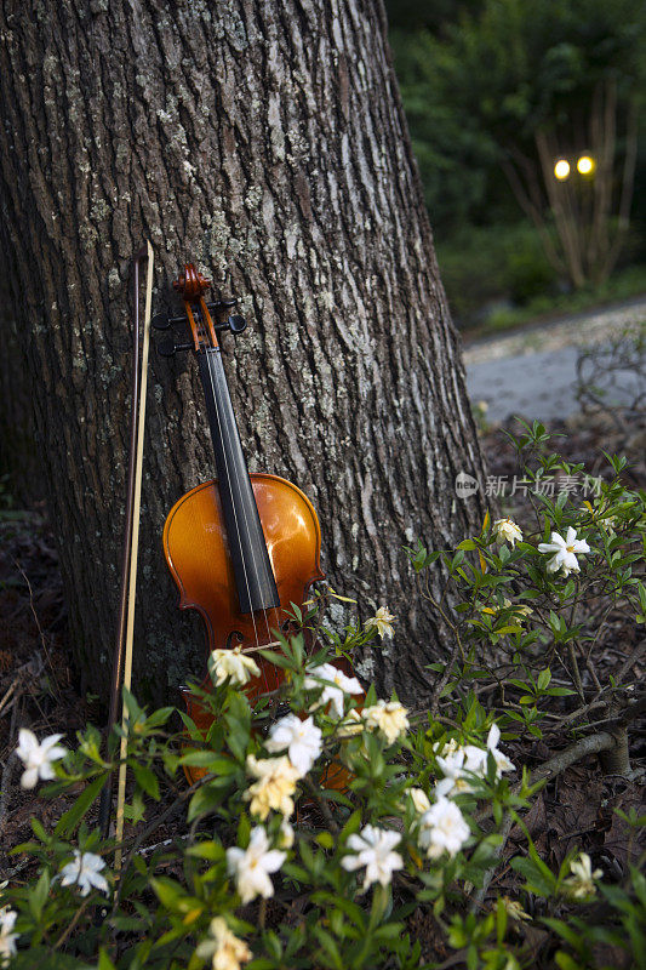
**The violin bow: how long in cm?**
69.0

